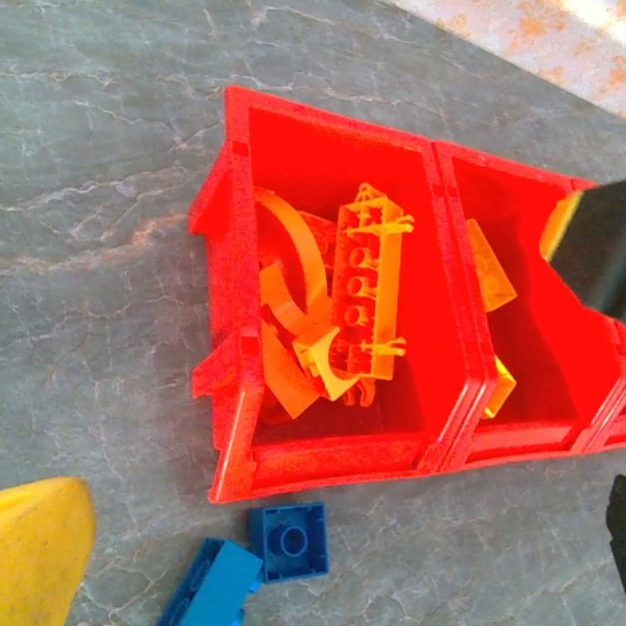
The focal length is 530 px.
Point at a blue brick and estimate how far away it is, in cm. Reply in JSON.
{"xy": [288, 533], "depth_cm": 24.8}
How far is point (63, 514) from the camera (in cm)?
8.6
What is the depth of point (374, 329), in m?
0.265
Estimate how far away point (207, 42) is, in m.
0.344
